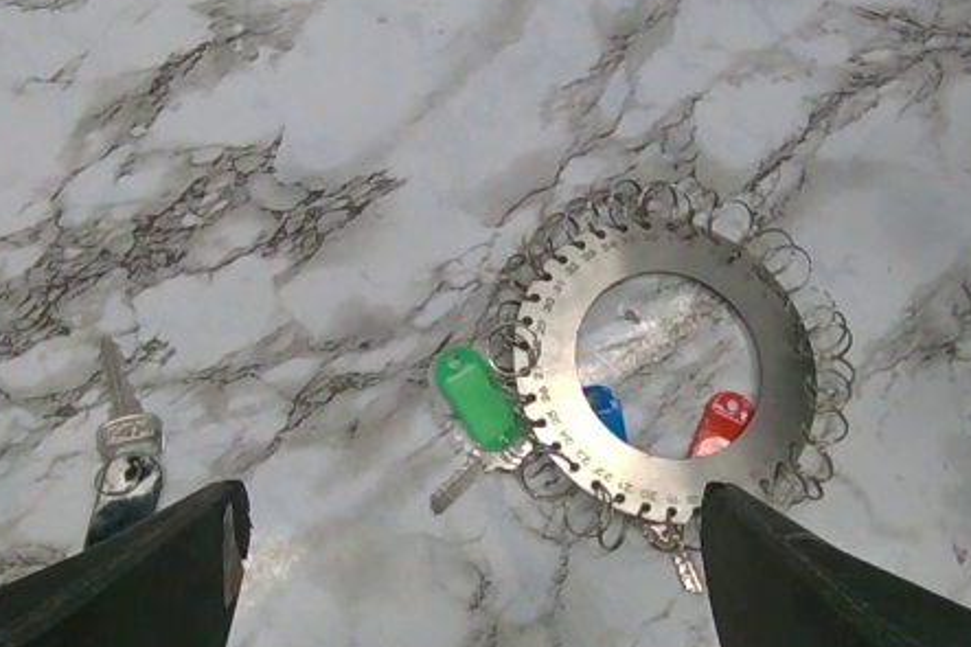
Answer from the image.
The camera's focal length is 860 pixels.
> Does going left move the gripper toward the green key seen at <465, 380>?
yes
> i want the blue key seen at <601, 398> where the green key seen at <465, 380> is. how far left/right, up/down and forward/back in camera terms? Give it in cm. Count right and up and forward as positive.
(-5.8, 0.7, -0.5)
